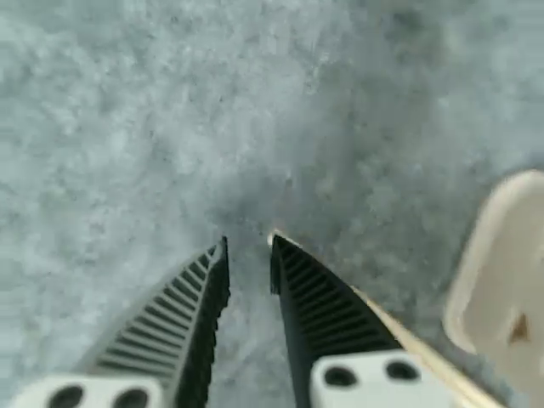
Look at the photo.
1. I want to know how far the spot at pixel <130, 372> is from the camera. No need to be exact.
8 centimetres
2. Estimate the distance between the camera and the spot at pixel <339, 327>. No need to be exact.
9 centimetres
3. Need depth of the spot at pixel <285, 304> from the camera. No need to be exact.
10 centimetres
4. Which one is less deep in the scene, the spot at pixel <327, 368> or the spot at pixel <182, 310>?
The spot at pixel <327, 368>
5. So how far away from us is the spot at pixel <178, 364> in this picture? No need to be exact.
8 centimetres
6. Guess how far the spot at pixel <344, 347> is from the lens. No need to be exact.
8 centimetres
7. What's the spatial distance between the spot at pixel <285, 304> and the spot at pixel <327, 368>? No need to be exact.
3 centimetres
